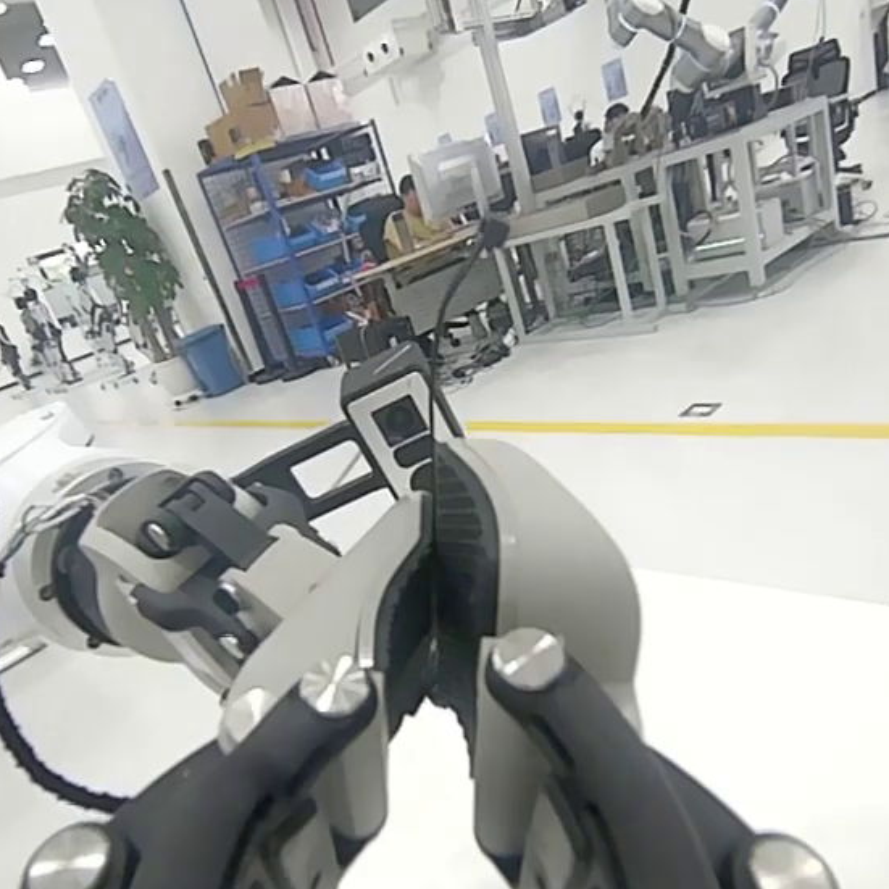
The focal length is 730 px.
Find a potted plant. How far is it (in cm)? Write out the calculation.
Position in the image: (105, 220)
Endpoints: (77, 176), (179, 341)
Size in pixels = √((179 − 77)² + (341 − 176)²) = 194 px
Actual size ≈ 131.5 cm
Distance = focal length × actual size ÷ size in pixels = 730 × 131.5 ÷ 194 = 494.8 cm
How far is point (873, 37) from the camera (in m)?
5.318
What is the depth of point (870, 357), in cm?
259.9
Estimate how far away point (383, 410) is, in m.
0.274
